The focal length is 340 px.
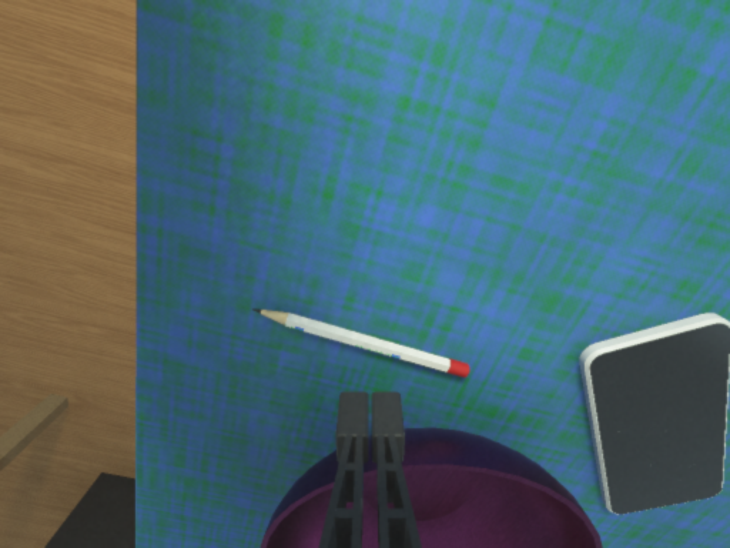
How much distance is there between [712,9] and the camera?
4.98 inches

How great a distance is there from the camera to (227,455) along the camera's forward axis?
0.235 m

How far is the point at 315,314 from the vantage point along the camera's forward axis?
7.32 inches

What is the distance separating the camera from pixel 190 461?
0.239 meters

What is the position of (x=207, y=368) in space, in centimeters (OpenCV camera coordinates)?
(-9.3, 5.6, 20.4)

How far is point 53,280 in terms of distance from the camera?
3.247ft

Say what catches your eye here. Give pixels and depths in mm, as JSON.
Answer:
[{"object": "phone", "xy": [659, 413], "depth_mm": 199}, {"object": "bowl", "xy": [446, 498], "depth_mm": 243}, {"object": "pencil", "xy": [368, 341], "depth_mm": 184}]

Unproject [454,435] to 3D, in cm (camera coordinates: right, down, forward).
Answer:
(4.5, 8.2, 17.4)

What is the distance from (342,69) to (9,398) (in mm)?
1694

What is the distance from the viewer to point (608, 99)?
0.140 m

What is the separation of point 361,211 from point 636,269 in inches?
5.48

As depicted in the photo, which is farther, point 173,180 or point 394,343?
point 394,343

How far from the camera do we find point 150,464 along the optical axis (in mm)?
241

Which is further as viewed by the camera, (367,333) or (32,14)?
(32,14)

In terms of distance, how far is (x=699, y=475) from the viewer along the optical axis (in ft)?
0.722

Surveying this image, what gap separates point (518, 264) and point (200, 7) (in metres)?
0.174

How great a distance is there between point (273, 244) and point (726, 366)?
0.247 meters

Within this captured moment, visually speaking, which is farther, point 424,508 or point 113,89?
point 113,89
